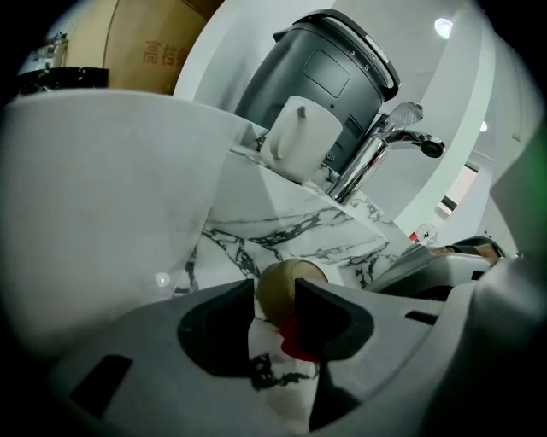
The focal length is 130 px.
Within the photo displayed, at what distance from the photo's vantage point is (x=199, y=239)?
0.182 meters

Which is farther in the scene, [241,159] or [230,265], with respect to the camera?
[230,265]

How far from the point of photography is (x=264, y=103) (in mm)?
351

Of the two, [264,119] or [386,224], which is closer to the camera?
[386,224]

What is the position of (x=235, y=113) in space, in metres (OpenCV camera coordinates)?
(-0.150, -0.400, 0.404)

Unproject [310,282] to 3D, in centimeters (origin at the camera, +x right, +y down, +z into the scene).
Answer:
(2.7, 5.0, 8.9)

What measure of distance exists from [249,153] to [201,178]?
0.104 m

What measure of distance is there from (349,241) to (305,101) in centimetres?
25.0

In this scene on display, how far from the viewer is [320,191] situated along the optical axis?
217mm

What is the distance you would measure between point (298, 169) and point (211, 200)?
0.413 ft

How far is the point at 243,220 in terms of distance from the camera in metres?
0.205

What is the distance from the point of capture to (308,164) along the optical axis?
150 millimetres

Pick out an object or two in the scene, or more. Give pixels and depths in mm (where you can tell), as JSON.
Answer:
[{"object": "chrome tap", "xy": [385, 141], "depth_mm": 148}, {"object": "grey appliance", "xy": [333, 77]}, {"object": "cardboard box", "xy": [145, 50]}, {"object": "large white curved wall", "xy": [103, 195]}, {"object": "marble counter", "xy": [282, 230], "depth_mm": 219}, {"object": "red cloth", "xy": [292, 346]}]

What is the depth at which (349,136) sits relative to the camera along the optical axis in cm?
44.8

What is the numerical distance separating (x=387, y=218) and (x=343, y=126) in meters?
0.390

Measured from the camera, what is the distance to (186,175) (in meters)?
0.069

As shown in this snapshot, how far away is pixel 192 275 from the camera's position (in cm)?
13.8

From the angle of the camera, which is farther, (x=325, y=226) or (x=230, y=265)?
(x=325, y=226)
